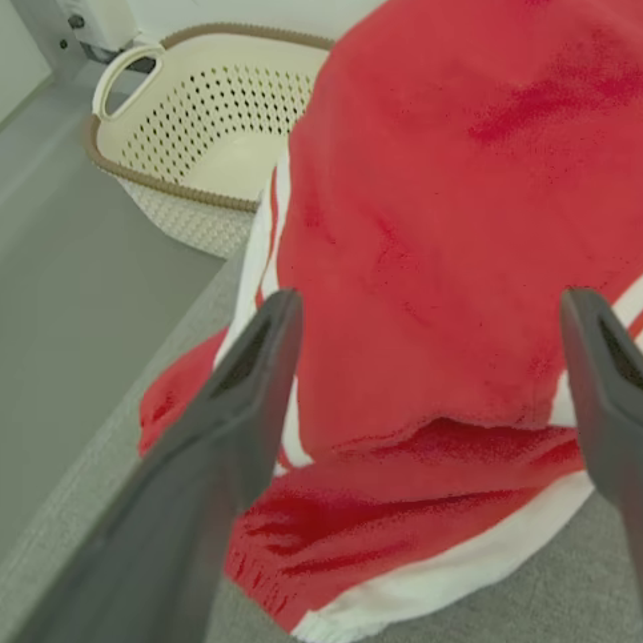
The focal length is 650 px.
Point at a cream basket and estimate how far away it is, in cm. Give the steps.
Position in the image: (187, 144)
Opposite edges: (147, 214), (234, 24)
Size in the image = sqrt((234 - 147)^2 + (214 - 24)^2) = 209 px
True size ≈ 21.7 cm
Depth = focal length * true size / size in the image = 650 * 21.7 / 209 = 67.5 cm
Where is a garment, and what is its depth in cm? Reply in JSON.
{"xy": [542, 151], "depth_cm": 17.4}
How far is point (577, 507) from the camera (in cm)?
17.1
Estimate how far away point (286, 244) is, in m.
0.160
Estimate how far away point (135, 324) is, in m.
0.659
